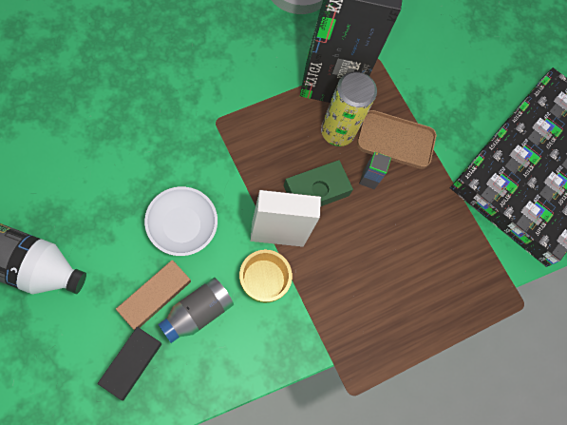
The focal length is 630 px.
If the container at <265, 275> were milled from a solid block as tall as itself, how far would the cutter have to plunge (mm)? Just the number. 29
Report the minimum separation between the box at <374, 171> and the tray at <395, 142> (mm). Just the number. 27
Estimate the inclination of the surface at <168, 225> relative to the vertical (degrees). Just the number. 89
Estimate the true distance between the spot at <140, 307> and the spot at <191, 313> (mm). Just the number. 73
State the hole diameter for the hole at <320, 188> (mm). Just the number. 24
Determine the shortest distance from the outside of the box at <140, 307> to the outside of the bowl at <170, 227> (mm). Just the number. 7
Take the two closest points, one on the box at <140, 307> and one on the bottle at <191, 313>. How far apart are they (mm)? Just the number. 12
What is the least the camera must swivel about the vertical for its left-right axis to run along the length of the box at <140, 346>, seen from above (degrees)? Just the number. 58
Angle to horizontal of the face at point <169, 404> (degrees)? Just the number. 0
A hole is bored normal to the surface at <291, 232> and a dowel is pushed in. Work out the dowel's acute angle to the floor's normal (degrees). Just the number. 90
